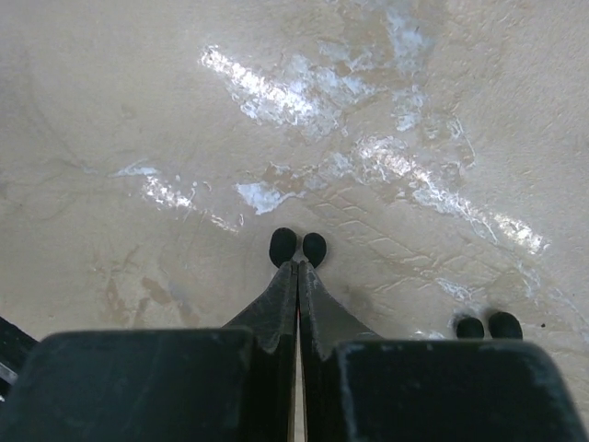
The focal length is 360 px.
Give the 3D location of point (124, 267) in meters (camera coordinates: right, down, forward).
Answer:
(-0.097, 0.022, 0.197)

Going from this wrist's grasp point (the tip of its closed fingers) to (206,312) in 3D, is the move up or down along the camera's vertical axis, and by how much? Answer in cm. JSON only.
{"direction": "down", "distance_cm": 2.8}

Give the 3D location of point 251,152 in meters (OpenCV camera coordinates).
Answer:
(-0.025, -0.037, 0.182)

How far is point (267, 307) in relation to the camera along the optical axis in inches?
3.72

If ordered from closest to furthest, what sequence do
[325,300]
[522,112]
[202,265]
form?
[325,300], [522,112], [202,265]

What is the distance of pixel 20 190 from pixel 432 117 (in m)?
0.23

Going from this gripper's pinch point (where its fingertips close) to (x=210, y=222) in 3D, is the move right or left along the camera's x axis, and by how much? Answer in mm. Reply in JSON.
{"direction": "left", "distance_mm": 46}

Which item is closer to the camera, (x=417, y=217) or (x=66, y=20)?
(x=417, y=217)

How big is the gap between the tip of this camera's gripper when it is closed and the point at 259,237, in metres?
0.04

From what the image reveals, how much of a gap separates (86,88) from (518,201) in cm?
22.7

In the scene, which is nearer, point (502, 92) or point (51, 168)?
point (502, 92)

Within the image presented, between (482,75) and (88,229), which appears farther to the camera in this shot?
(88,229)

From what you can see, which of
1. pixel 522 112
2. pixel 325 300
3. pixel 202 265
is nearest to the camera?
pixel 325 300

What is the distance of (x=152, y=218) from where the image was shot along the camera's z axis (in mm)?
193

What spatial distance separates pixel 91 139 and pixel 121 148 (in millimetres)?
19

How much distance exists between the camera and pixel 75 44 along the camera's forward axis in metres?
0.19

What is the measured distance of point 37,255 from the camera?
20.5 centimetres

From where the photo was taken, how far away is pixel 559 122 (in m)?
0.16

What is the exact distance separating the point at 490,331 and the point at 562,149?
88 millimetres

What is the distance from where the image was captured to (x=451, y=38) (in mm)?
165

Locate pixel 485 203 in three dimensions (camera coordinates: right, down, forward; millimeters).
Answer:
(85, -11, 167)

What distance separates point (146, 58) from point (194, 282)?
4.73 inches

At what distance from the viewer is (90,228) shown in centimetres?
19.9

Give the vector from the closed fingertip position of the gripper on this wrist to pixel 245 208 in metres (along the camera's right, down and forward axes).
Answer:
(-0.027, -0.027, 0.035)

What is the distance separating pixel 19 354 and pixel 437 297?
23.9 centimetres

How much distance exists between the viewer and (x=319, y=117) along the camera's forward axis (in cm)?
17.6

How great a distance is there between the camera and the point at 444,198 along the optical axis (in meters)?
0.17
